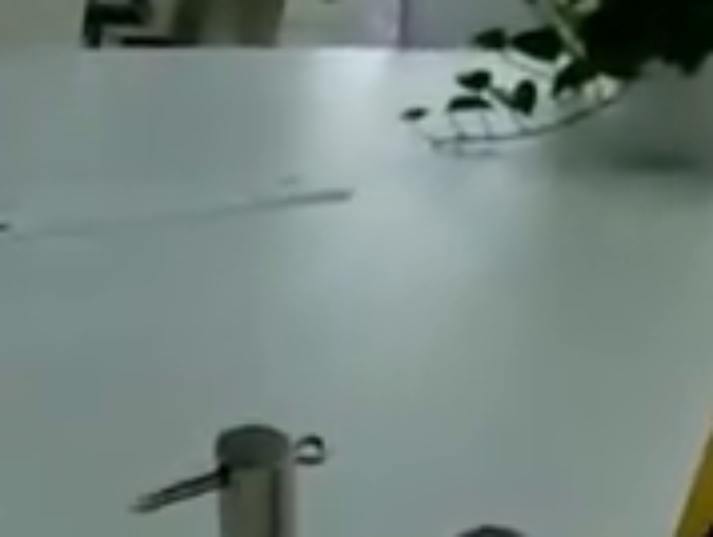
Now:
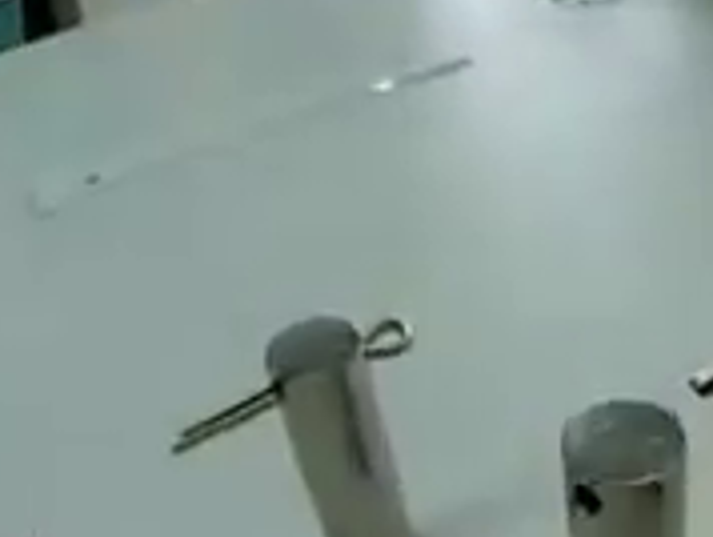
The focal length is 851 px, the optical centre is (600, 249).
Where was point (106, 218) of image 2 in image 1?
[13, 269]
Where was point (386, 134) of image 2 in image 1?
[274, 249]
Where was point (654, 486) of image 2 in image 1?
out of view
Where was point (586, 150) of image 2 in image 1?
[451, 302]
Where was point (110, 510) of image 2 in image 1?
out of view
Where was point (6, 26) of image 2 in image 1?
out of view
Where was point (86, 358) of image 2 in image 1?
out of view
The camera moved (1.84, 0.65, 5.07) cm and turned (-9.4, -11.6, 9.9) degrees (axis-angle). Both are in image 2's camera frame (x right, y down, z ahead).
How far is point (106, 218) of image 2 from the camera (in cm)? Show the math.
In image 1: (13, 269)
Lens distortion: too large to triangulate
Estimated depth ≈ 36.0 cm
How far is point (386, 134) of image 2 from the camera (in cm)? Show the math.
In image 1: (274, 249)
Lens distortion: too large to triangulate
Estimated depth ≈ 43.6 cm
